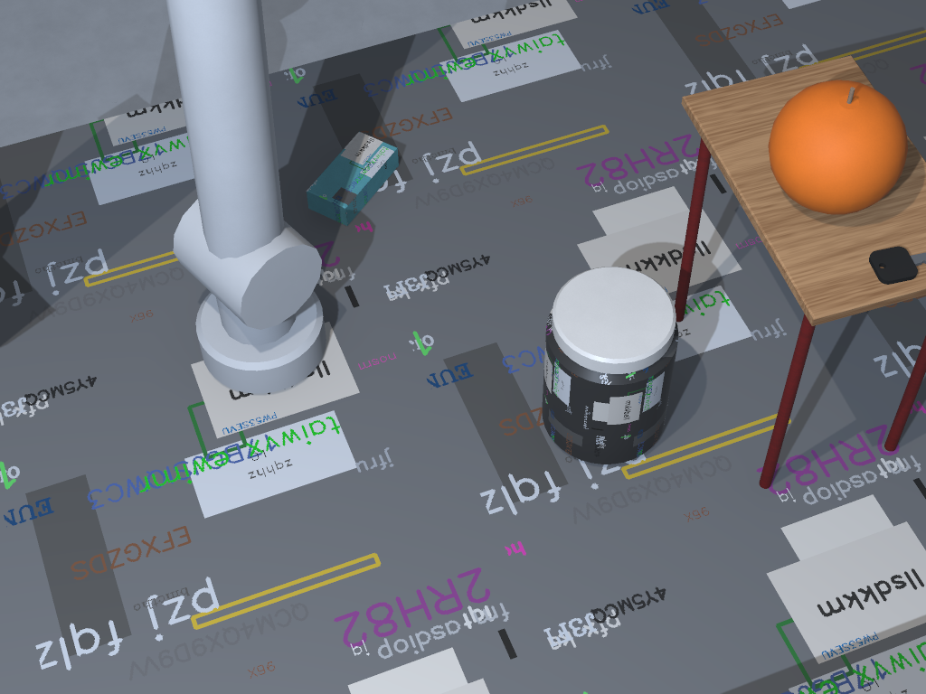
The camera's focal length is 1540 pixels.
Find the distance between the jar at <609, 364> and the camera. Round it. Spell it out. -> Ninety-five centimetres.
Find the distance between the box at <353, 178> and the camera. Round it. Spell it out. -> One hundred seventeen centimetres.
Find the distance between the spot at pixel <427, 305> and the camera. Round it. Spell it out. -> One hundred twelve centimetres.
